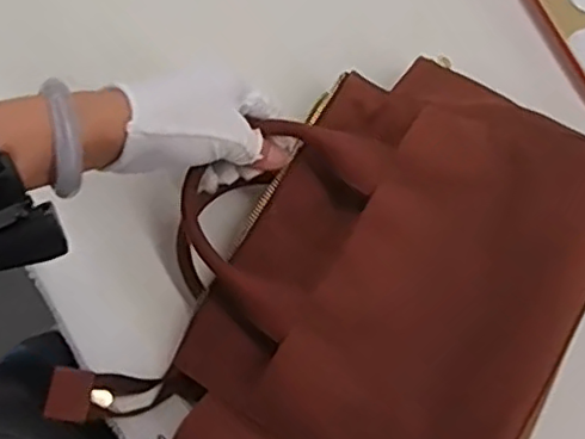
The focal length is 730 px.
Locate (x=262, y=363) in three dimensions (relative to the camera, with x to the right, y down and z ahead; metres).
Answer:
(-0.019, 0.086, 0.436)

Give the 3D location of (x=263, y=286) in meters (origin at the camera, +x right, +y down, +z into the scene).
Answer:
(-0.019, 0.042, 0.452)

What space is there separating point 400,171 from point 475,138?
0.049 metres

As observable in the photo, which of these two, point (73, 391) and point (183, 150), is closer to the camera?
point (183, 150)

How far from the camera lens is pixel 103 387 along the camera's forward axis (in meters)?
0.473

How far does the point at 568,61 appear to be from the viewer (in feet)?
1.791

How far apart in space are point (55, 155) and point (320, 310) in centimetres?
17.8

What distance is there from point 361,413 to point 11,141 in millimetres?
238

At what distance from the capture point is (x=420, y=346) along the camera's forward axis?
412mm

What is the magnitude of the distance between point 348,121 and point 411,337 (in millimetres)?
157

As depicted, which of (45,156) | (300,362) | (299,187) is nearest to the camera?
(45,156)

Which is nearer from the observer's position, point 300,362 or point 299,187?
point 300,362

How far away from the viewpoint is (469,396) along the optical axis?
386 mm

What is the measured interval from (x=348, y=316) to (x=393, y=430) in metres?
0.070

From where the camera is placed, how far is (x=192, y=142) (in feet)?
1.350

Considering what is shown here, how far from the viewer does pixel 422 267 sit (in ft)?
1.414

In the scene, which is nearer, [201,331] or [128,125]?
[128,125]

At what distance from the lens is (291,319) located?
1.439 feet

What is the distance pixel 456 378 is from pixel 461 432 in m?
0.029

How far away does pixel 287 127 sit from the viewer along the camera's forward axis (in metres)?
0.471

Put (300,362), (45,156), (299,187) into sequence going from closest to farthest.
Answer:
(45,156) → (300,362) → (299,187)

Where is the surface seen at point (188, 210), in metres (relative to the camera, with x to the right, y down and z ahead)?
(-0.068, -0.006, 0.469)

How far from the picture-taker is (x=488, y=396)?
381 millimetres
